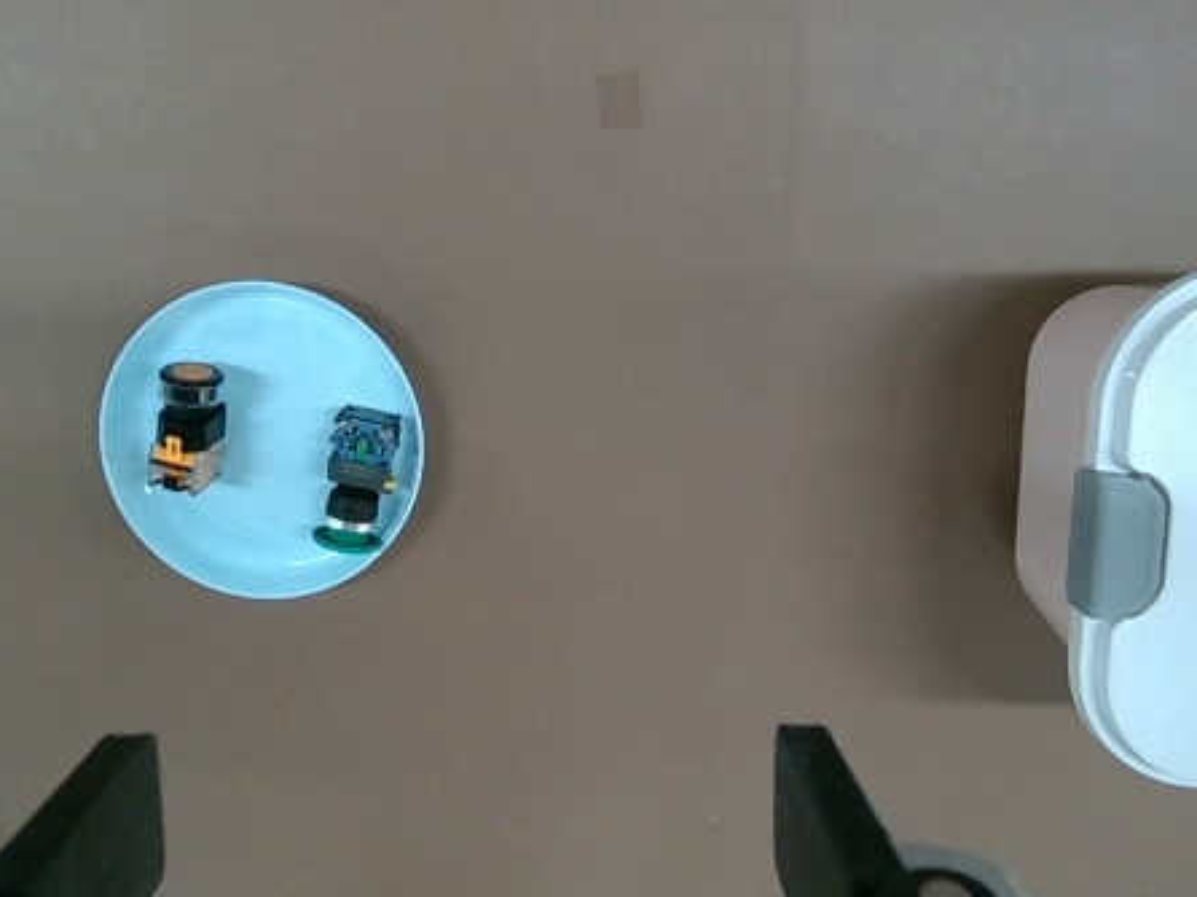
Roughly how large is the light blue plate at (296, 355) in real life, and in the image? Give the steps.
True size ≈ 18.4 cm
Edges: (100, 440), (422, 440)
Size in the image = 422 - 100 = 322 px
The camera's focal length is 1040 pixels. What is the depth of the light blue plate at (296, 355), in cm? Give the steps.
Depth = focal length * true size / size in the image = 1040 * 18.4 / 322 = 59.4 cm
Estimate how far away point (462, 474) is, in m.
0.602
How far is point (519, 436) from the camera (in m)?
0.597
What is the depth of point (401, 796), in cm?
63.9
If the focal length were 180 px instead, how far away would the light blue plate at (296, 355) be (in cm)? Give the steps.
Depth = focal length * true size / size in the image = 180 * 18.4 / 322 = 10.3 cm
